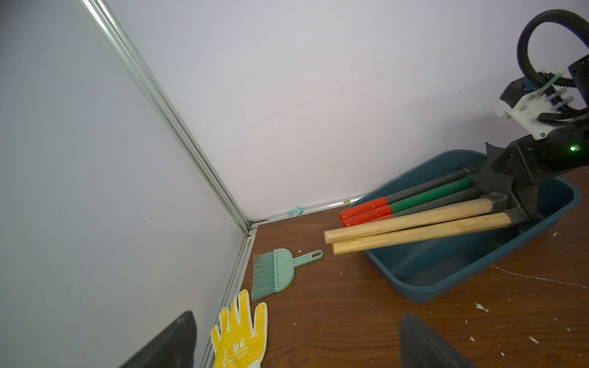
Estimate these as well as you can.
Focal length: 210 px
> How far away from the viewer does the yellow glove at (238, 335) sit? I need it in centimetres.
43.7 centimeters
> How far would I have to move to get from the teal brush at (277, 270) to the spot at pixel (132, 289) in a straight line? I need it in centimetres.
28.9 centimeters
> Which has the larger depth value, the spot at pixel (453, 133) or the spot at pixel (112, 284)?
the spot at pixel (453, 133)
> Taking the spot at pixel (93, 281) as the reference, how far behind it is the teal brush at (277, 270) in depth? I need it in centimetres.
19.7 centimeters
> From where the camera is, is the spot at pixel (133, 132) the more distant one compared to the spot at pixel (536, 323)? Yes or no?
yes
